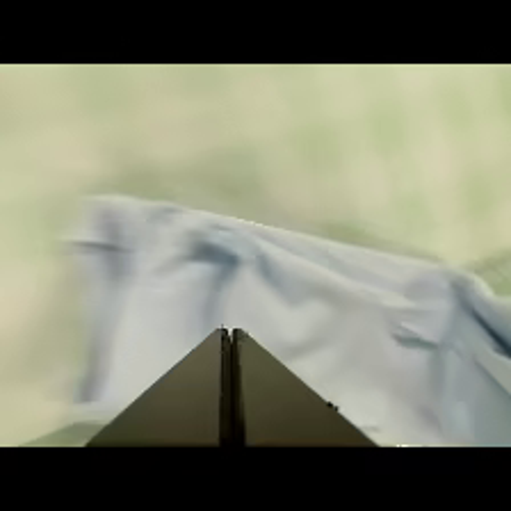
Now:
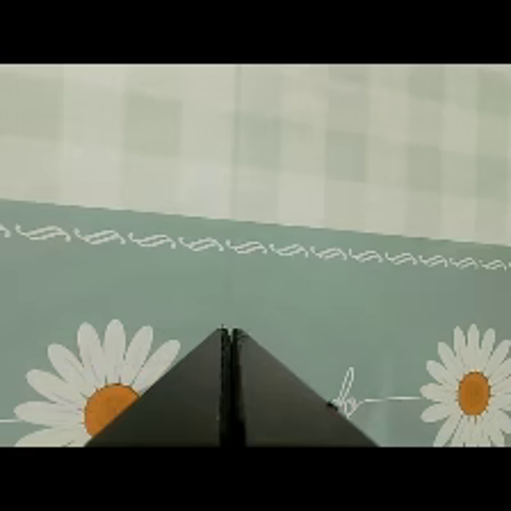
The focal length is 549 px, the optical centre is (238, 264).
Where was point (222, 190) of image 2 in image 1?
[41, 408]
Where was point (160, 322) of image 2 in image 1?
out of view
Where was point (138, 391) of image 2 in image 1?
out of view
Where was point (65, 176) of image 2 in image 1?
out of view
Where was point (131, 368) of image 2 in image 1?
out of view
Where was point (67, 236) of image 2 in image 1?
out of view
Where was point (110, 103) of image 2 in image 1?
out of view
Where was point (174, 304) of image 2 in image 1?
out of view
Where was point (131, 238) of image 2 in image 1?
out of view
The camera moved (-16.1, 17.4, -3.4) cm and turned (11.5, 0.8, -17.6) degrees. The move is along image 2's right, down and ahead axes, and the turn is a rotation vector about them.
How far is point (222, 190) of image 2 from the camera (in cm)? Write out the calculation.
Match in image 1: (41, 408)
Lens distortion: small
Without the rotation = (41, 408) rotated by (-11.5, -0.8, 17.6) degrees = (-35, 458)
Parallax in y = 458 - 190 = 268 px
Pixels from centre = 458 - 264 = 194 px
Depth = (focal length * move down - pixels from centre * move ahead) / parallax = (549 * 17.4 - 194 * (-3.4)) / 268 = (9552.6 - (-659.6)) / 268 = 10212.2 / 268 = 38.1 cm
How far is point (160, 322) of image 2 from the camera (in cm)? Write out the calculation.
Match in image 1: out of view, so can't triangulate
Depth by eye: about 36.2 cm
